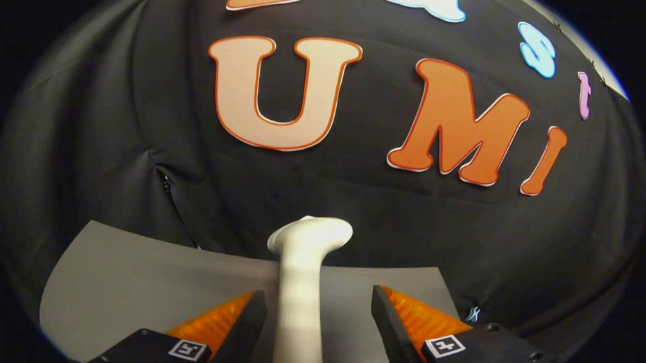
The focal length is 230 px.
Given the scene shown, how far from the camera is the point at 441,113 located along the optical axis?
1.506 feet

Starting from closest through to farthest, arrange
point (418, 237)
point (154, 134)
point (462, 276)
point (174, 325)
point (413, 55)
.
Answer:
point (174, 325), point (413, 55), point (154, 134), point (418, 237), point (462, 276)

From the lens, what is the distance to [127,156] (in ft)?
1.521

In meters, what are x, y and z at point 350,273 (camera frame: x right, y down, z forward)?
(0.034, 0.126, 0.250)

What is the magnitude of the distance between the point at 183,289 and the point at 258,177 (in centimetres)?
49.9

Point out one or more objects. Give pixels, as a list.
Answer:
- garment steamer [301,303]

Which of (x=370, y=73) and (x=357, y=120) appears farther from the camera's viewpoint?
(x=357, y=120)

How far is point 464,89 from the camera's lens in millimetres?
412

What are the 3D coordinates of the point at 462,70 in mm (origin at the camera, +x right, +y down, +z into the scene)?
(319, -304, 388)

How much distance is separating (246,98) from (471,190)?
68.4 cm

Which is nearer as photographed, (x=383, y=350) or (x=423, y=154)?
(x=383, y=350)

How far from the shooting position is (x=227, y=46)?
0.440 metres

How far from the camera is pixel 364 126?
1.710 ft

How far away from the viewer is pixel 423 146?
517 mm

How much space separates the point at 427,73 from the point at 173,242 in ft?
3.164

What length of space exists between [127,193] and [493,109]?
39.70 inches

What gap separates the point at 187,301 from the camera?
0.171 metres

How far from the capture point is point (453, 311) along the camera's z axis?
200 mm
